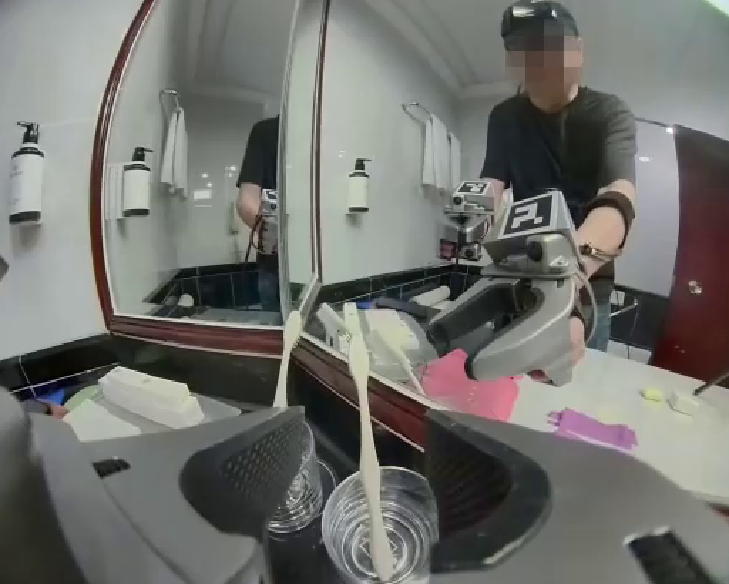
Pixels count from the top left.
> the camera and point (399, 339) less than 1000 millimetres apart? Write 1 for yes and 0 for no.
1
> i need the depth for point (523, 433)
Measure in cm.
Somewhere near 6.1 centimetres.
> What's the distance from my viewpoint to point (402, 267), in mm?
Around 982 millimetres.
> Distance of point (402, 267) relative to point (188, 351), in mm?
Approximately 870 millimetres.
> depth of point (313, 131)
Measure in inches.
19.9 inches or so.
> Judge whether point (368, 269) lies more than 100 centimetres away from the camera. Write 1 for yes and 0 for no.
0
